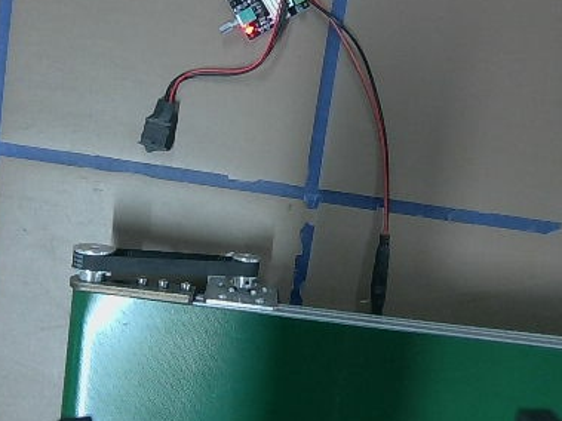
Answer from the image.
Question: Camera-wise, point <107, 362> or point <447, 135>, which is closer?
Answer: Point <107, 362> is nearer.

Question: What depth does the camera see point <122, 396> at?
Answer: Close to 44.4 centimeters.

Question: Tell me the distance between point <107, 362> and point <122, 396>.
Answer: Straight line: 2.4 centimeters.

